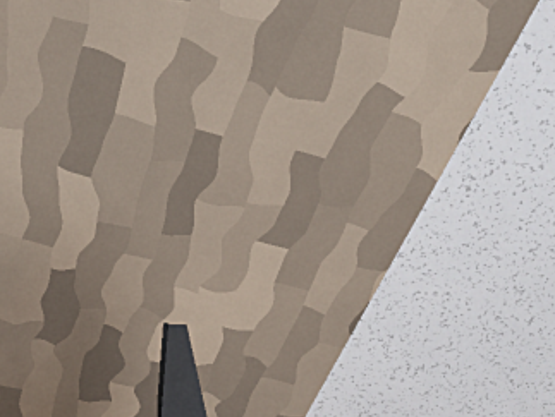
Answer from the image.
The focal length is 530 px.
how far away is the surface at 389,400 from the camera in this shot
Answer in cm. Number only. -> 34.1
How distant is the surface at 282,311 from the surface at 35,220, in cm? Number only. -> 13.9
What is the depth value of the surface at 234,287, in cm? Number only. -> 28.6
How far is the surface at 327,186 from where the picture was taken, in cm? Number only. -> 25.9
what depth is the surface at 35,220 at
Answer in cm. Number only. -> 25.3
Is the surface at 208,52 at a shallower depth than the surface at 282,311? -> yes
